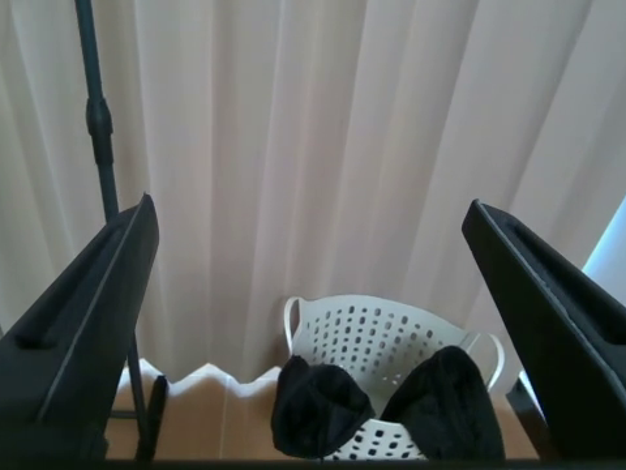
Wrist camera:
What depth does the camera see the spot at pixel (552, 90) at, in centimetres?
81.5
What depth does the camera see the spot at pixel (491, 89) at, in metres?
0.811
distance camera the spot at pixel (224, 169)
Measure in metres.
0.908
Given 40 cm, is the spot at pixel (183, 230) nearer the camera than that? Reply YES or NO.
NO
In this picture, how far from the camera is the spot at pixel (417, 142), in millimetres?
870
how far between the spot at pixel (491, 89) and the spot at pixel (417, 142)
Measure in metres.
0.157
